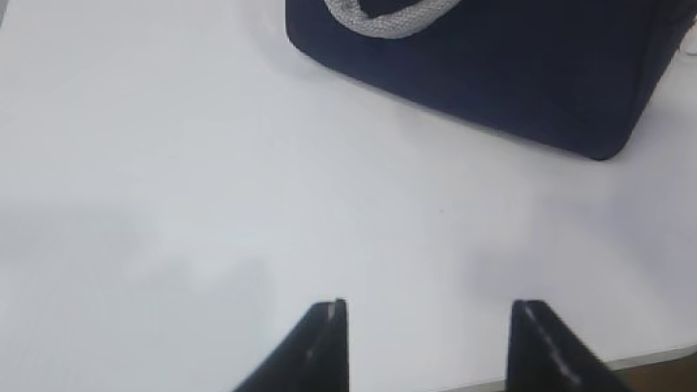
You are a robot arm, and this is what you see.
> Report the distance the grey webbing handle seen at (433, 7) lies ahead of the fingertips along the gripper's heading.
It's 18.6 cm.
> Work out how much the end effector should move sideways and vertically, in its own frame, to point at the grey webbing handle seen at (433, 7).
It's 0.3 cm to the right and 4.5 cm up.
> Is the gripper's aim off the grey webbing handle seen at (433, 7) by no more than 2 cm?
no
